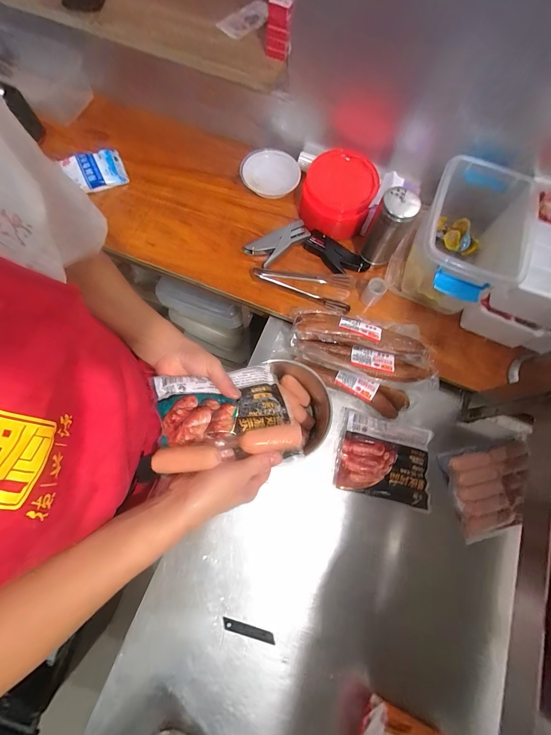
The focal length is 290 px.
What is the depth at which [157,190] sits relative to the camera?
700mm

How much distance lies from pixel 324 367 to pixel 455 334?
0.995ft

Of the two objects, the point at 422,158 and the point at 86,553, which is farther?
the point at 422,158

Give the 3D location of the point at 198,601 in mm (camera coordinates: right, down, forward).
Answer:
(-132, 401, 500)

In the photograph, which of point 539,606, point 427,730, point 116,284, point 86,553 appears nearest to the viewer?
point 86,553

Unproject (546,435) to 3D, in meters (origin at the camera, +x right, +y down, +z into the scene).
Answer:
(0.573, 0.145, 0.616)

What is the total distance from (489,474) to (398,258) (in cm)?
49.9

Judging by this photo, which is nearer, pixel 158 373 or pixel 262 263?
pixel 158 373

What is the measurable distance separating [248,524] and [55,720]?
5.317 feet

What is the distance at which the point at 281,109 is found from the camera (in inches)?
25.26

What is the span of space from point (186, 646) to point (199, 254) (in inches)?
29.24

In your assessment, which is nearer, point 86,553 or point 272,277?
point 86,553

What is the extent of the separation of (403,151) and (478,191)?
23.8 centimetres

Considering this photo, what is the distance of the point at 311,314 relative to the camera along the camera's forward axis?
0.608 metres

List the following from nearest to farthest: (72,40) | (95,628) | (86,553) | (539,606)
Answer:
(86,553) → (539,606) → (72,40) → (95,628)

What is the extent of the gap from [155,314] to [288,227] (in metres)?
0.412

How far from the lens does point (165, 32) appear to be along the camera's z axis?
1.839 ft

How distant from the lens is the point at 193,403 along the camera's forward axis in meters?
0.383

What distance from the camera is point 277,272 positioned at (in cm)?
63.6

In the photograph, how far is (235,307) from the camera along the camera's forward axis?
0.837 metres

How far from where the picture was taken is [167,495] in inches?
12.40

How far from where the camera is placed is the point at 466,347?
621mm

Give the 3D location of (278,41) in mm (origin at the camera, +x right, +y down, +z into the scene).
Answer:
(6, -584, 522)
